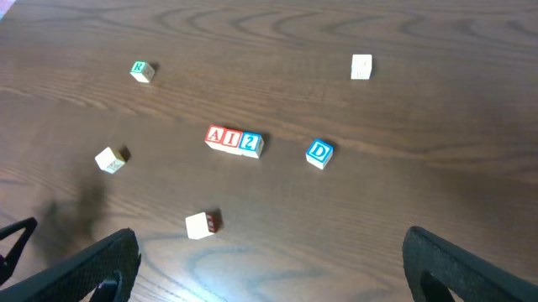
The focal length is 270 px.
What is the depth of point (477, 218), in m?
0.357
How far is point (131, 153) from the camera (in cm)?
50.4
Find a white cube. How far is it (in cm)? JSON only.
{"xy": [361, 61], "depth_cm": 44.8}
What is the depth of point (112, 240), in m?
0.085
